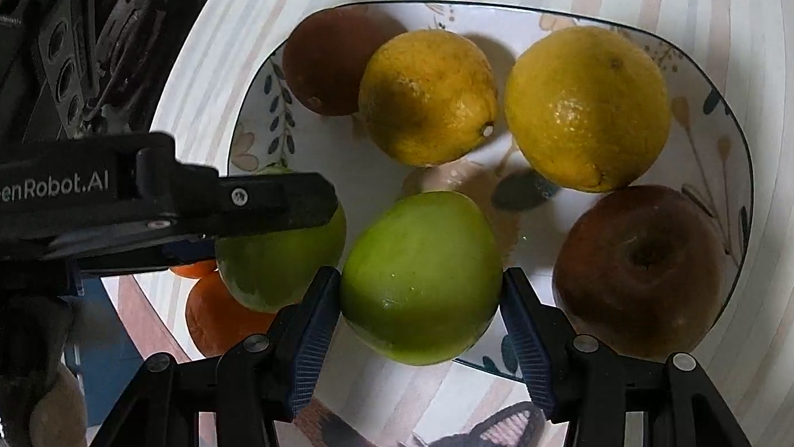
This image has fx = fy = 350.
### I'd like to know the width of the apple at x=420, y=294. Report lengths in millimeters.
roughly 54 mm

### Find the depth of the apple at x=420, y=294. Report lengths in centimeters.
roughly 9.6 cm

